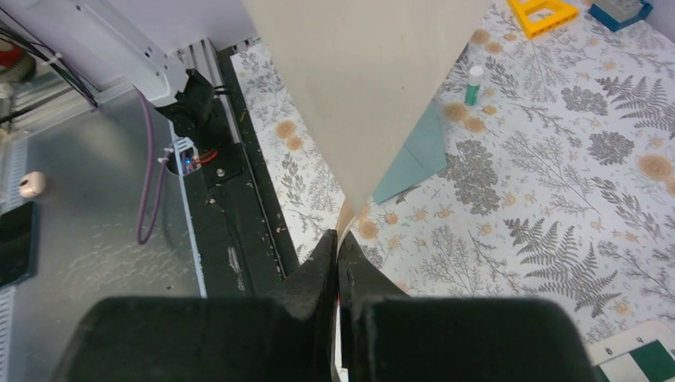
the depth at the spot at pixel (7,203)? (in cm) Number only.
70.3

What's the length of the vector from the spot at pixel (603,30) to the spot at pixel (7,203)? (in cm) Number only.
119.4

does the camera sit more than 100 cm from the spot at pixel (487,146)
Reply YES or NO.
NO

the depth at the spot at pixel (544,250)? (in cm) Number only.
46.3

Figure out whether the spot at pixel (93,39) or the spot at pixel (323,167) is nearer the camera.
spot at pixel (93,39)

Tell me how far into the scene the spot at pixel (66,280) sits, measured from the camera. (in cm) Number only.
59.0

